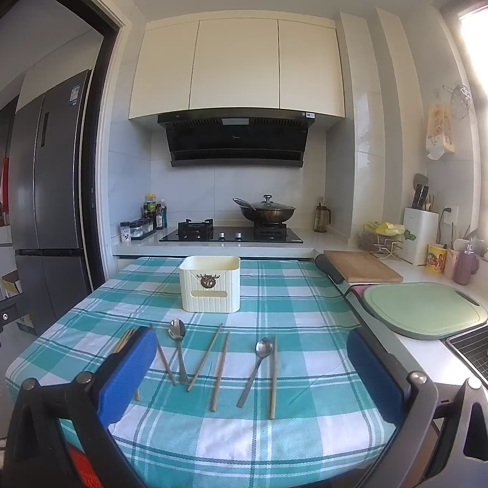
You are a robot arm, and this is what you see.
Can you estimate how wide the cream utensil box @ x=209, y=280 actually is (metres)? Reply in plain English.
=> Best guess: 0.158 m.
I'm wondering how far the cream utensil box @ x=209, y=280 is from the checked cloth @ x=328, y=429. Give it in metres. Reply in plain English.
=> Around 0.441 m, point to point.
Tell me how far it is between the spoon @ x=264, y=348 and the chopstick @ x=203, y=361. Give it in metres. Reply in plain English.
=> Approximately 0.128 m.
